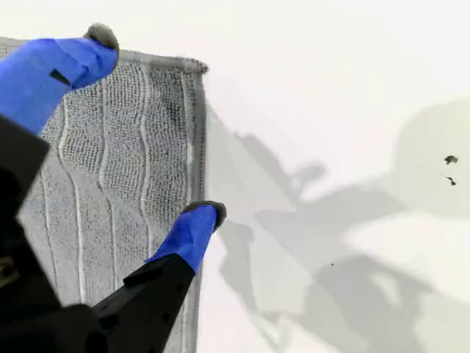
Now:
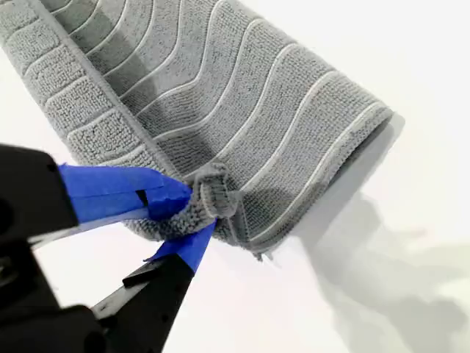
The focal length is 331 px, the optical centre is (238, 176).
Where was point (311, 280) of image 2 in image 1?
out of view
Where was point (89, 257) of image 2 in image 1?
out of view
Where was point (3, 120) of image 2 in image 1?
out of view
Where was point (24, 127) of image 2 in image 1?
out of view
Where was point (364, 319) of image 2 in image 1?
out of view
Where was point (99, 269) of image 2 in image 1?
out of view
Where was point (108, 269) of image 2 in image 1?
out of view
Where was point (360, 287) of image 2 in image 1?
out of view
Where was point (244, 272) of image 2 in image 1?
out of view
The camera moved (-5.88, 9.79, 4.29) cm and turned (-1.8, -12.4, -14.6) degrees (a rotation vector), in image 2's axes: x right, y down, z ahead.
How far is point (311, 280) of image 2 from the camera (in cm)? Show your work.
Match in image 1: out of view, so can't triangulate
Estimated depth ≈ 20.2 cm
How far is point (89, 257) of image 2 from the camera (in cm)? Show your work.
Match in image 1: out of view, so can't triangulate
Estimated depth ≈ 36.2 cm
